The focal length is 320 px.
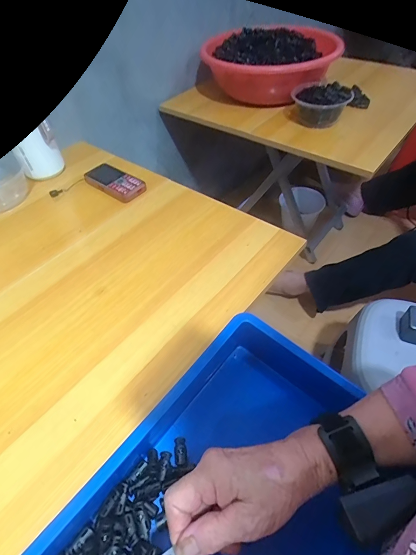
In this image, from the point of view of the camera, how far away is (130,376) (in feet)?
1.236

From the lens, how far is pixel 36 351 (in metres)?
0.404

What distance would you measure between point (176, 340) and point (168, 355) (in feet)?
0.071

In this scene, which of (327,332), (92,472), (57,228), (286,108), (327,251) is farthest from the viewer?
(327,251)

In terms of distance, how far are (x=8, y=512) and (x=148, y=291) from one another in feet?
0.909

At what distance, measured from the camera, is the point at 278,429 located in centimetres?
39.0

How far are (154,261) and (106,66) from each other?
547 millimetres

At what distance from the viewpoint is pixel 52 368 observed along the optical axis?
389mm

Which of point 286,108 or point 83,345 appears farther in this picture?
point 286,108

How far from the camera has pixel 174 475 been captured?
1.138 ft

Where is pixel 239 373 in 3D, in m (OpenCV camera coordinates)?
(0.042, 0.129, 0.431)

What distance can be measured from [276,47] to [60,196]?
0.737 m

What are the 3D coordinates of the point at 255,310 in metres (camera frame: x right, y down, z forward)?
(0.154, 0.108, 1.051)

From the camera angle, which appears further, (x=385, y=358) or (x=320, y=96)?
(x=320, y=96)

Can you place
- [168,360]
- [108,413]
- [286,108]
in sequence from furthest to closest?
[286,108] → [168,360] → [108,413]

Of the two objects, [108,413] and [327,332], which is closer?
[108,413]

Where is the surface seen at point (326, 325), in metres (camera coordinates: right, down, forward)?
(0.367, 0.148, 1.000)

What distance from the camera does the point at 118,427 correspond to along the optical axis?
1.115 ft

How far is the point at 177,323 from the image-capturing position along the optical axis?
424 mm

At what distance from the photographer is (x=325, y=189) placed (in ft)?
4.126

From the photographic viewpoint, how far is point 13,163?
67.2 centimetres

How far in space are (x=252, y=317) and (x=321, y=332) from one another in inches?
25.95

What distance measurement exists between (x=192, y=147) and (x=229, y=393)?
1148 millimetres
